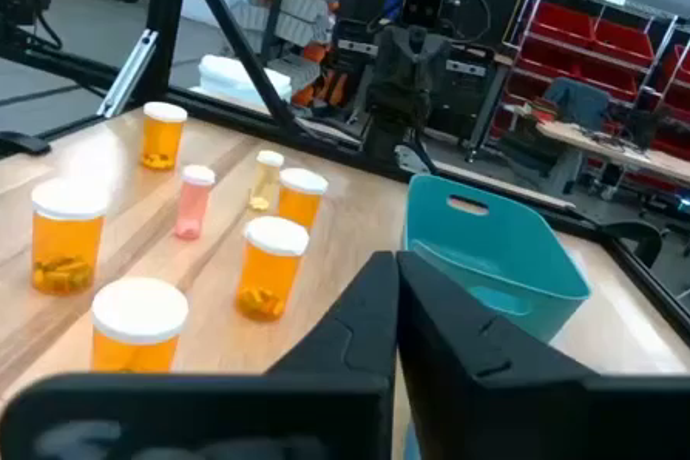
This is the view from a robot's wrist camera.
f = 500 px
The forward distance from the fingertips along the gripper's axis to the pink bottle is 11.8 inches.
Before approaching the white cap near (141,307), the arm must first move 4.4 inches to the left and 3.4 inches down.
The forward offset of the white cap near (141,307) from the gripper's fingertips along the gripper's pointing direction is 4.4 inches.
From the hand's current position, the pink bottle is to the left.
